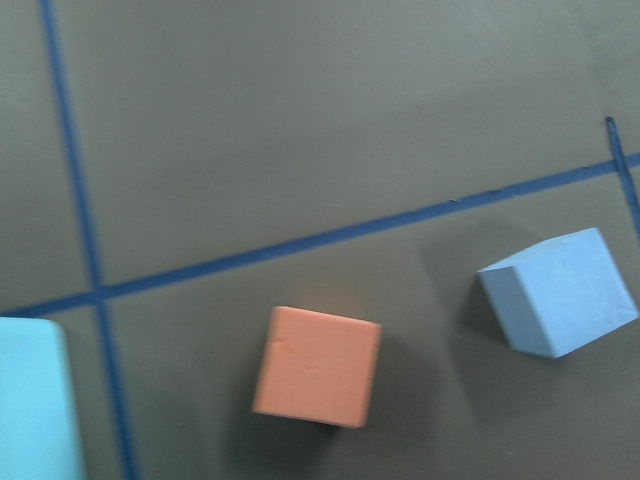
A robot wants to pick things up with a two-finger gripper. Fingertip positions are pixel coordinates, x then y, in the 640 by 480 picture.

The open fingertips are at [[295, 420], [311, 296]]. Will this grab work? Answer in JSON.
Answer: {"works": true}

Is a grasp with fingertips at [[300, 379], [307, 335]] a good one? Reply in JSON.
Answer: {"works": false, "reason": "too_narrow"}

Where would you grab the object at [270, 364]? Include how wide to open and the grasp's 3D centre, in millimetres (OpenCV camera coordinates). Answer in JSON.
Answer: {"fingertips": [[254, 348], [380, 372]], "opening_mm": 90, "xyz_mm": [-2, 83, 326]}

